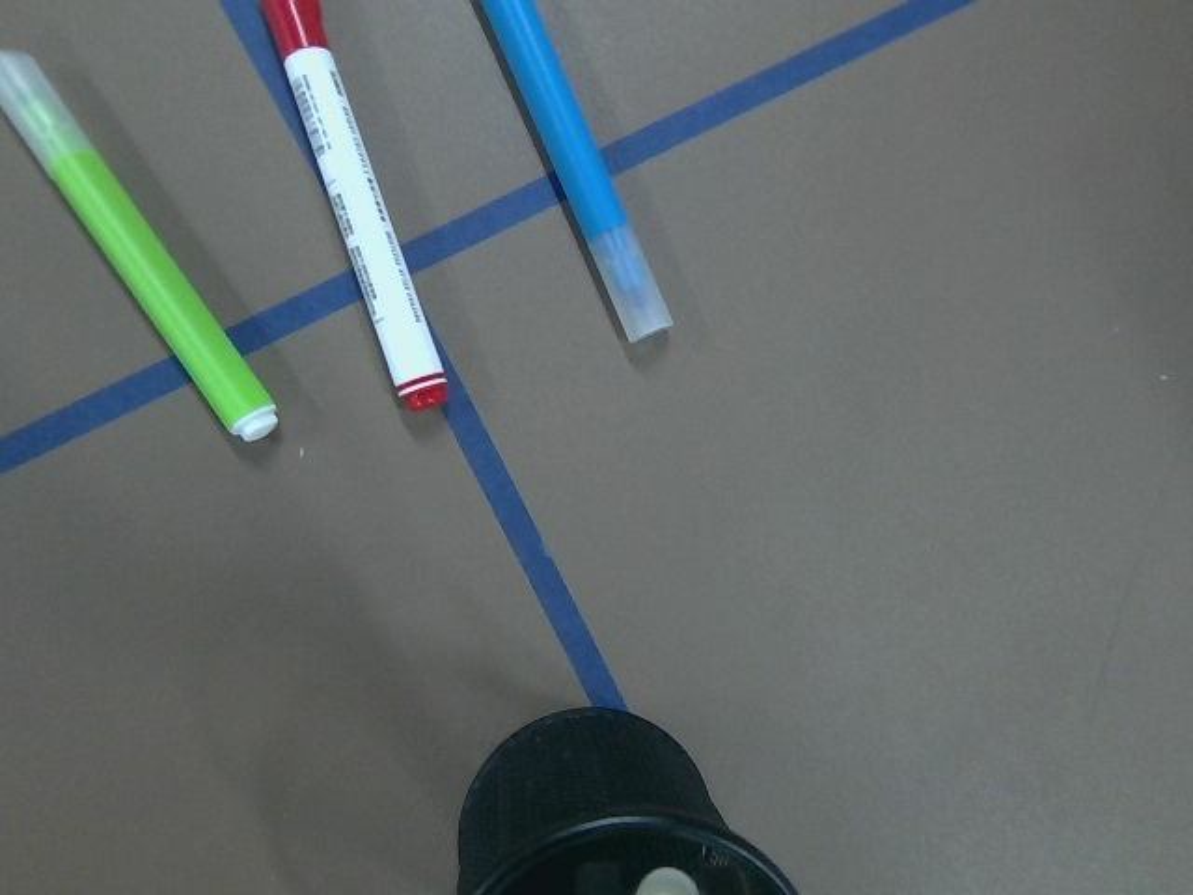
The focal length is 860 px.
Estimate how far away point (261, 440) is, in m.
0.272
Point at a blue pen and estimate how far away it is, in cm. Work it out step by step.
Position in the image: (606, 228)
Opposite edges: (557, 172), (599, 153)
Size in pixels = sqrt((599 - 557)^2 + (172 - 153)^2) = 46 px
Real size ≈ 1.5 cm
Distance from the camera = focal length * real size / size in pixels = 860 * 1.5 / 46 = 28.0 cm
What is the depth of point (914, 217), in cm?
29.7
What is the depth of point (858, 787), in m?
0.292
